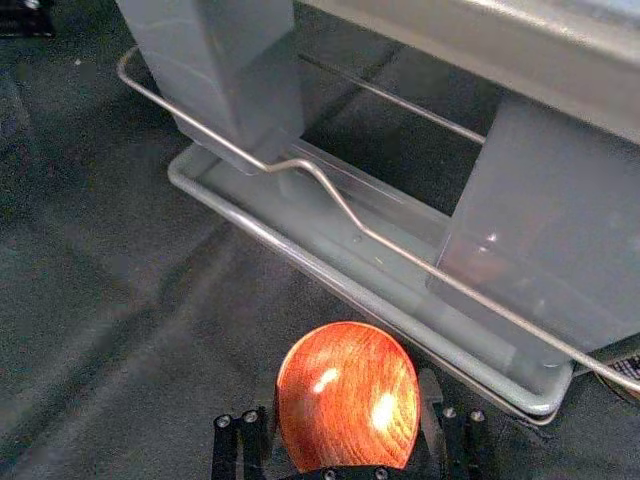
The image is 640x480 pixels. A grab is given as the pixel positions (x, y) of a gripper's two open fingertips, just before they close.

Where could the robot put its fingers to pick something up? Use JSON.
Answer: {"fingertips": [[412, 140], [444, 100]]}

